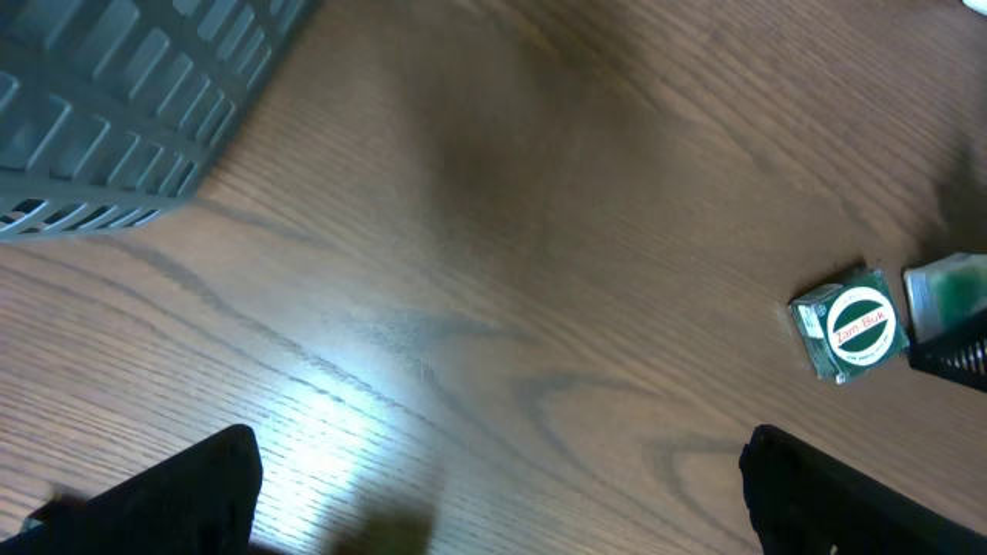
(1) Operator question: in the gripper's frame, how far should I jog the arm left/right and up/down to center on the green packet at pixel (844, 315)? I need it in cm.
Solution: right: 24.5 cm, down: 10.5 cm
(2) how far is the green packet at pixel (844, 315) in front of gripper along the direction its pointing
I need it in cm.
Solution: approx. 23.3 cm
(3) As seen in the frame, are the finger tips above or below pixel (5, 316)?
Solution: below
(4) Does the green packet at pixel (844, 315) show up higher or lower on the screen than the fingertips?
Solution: higher
